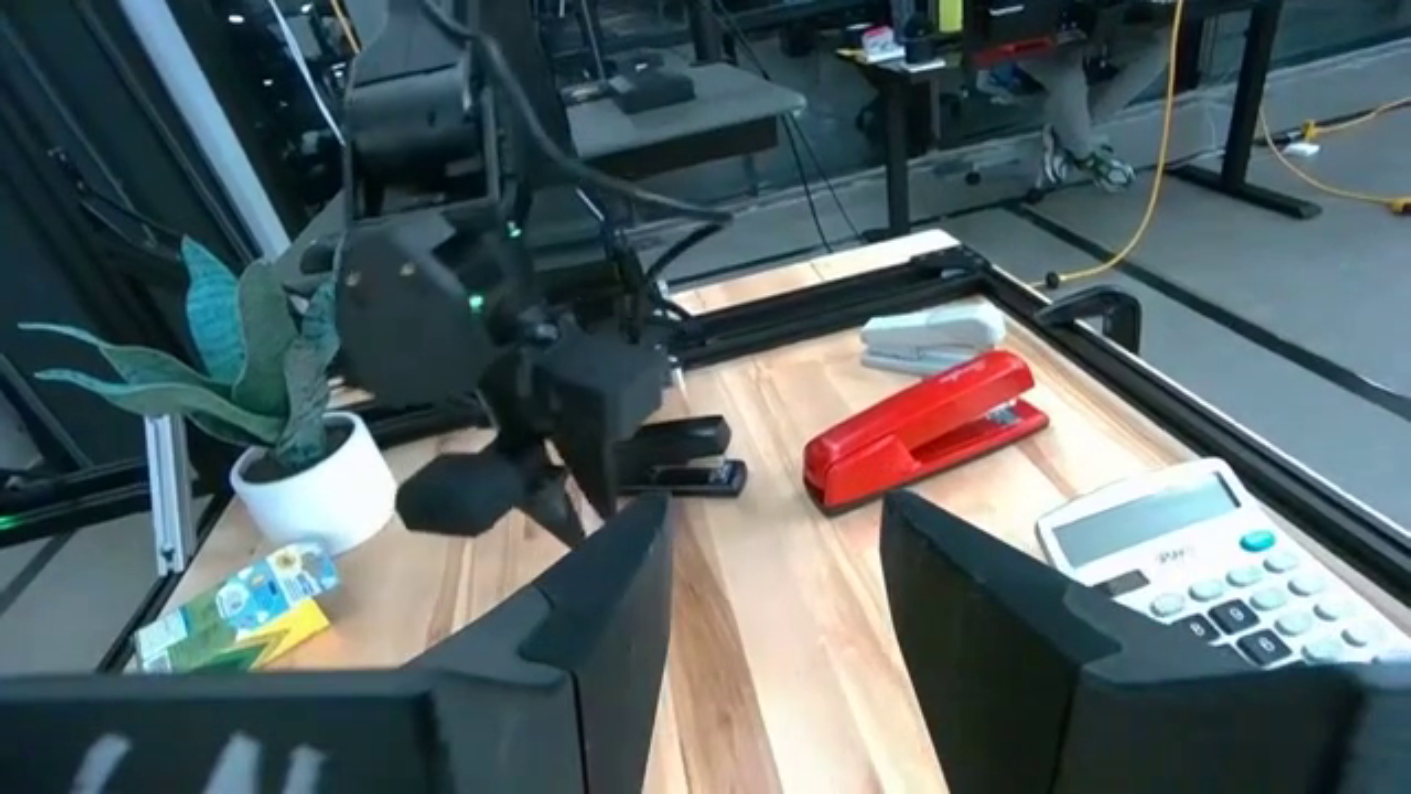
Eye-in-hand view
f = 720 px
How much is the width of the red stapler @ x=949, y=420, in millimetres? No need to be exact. The red stapler @ x=949, y=420: about 59 millimeters.
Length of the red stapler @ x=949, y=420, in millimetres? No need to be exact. Estimated 170 millimeters.
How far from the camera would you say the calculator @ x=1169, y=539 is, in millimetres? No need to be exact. That's 366 millimeters.
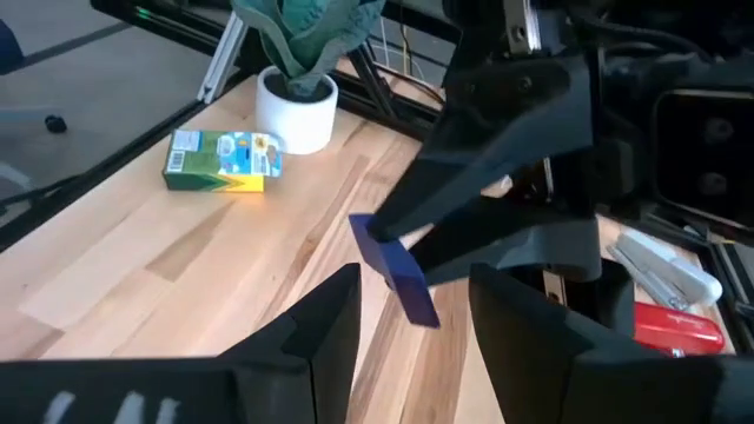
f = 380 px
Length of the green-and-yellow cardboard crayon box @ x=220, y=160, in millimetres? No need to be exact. Estimated 114 millimeters.
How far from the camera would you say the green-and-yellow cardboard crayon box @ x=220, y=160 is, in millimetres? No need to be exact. That's 404 millimeters.
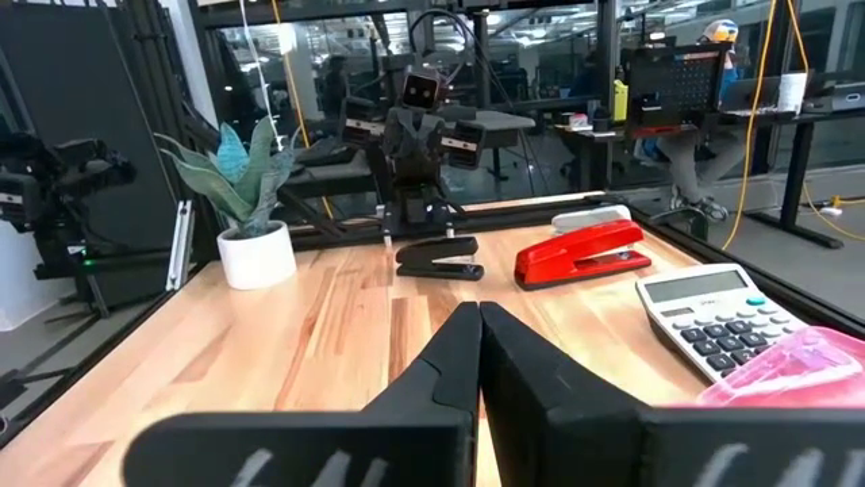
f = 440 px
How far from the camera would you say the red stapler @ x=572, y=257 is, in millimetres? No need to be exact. That's 538 millimeters.
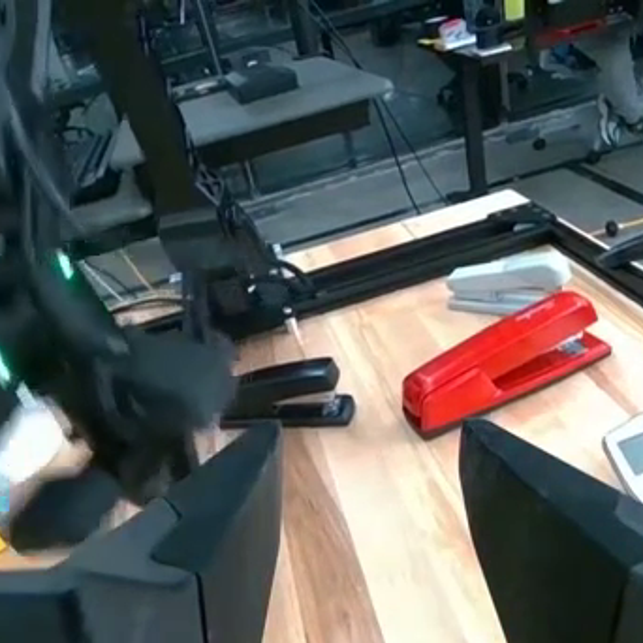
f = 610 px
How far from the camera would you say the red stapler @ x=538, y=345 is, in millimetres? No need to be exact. That's 474 millimeters.
